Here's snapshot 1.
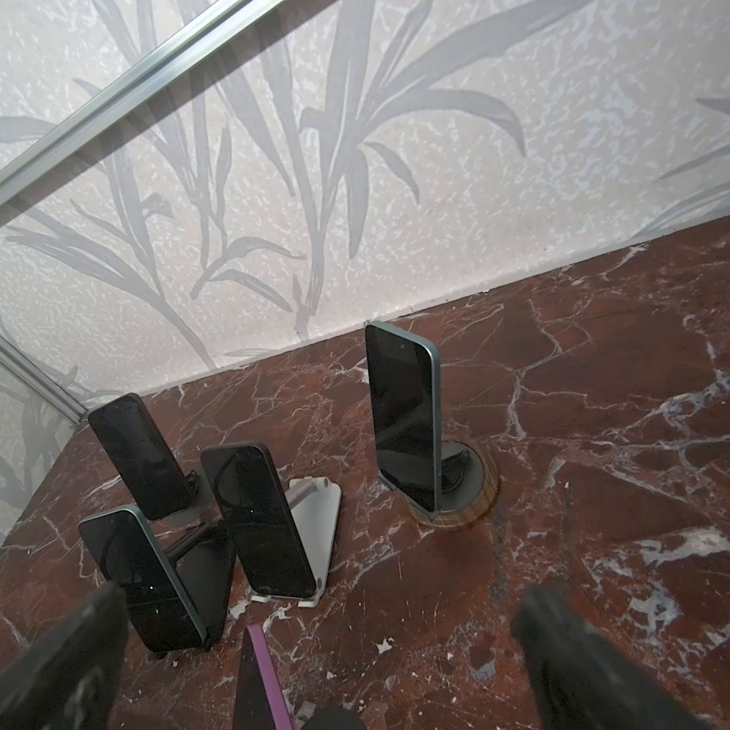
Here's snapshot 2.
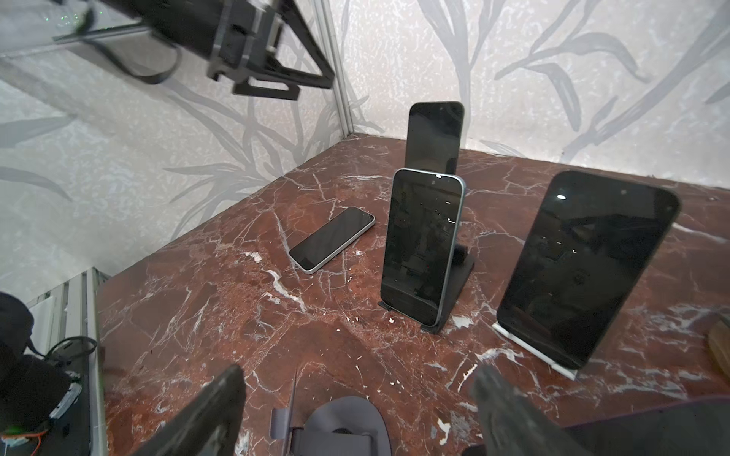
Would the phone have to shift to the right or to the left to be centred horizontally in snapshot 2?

left

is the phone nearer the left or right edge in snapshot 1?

left

